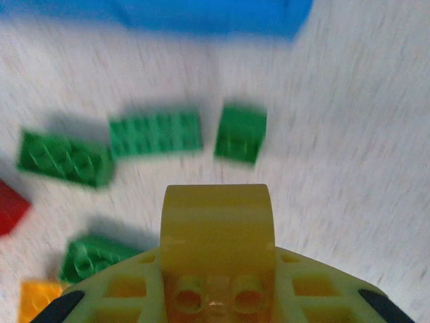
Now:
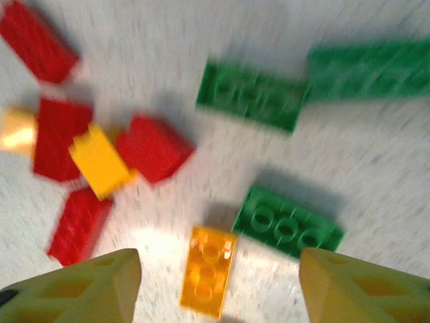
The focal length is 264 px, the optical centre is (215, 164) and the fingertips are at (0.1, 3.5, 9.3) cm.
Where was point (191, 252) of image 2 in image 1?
[23, 308]
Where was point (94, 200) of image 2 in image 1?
out of view
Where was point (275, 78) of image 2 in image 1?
[79, 144]
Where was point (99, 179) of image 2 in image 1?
out of view
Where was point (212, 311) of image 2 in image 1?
out of view
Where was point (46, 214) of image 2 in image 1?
out of view
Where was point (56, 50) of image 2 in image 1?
out of view
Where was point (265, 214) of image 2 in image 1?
[88, 261]
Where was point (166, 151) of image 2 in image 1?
out of view
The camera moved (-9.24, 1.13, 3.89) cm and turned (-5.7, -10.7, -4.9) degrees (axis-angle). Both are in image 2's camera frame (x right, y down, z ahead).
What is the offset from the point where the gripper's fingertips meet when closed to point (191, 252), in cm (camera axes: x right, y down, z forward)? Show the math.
Match in image 1: (23, 308)
Lens distortion: small
Corrected for the turn = (23, 308) rotated by (5.7, 10.7, 4.9) degrees = (87, 250)
Shift in x = 87 - 191 = -104 px
Pixels from centre = 87 - 215 = -128 px
Depth = (focal length · move right - pixels from centre · move ahead) / shift = (264 · (-9.24) - (-128) · 3.89) / (-104) = (-2439.36 - (-497.92)) / (-104) = -1941.44 / (-104) = 18.7 cm
Right of the camera = (x - centre x) · depth / focal length = (191 - 215) · 18.7 / 264 = -1.7 cm
Down from the camera = (y - centre y) · depth / focal length = (252 - 164) · 18.7 / 264 = 6.2 cm
Offset = (right, down, depth) - fingertips = (-1.7, 6.2, 18.7) - (0.1, 3.5, 9.3) = (-1.8, 2.7, 9.4) cm
Between the fingers? no
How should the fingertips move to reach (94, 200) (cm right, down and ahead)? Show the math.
Match in image 1: out of view, so can't triangulate
Estimated depth ≈ 20.4 cm
Right of the camera ≈ -9.5 cm
Down from the camera ≈ 2.8 cm
Offset = (right, down, depth) - fingertips = (-9.5, 2.8, 20.4) - (0.1, 3.5, 9.3) = (-9.6, -0.7, 11.1) cm
Between the fingers? no
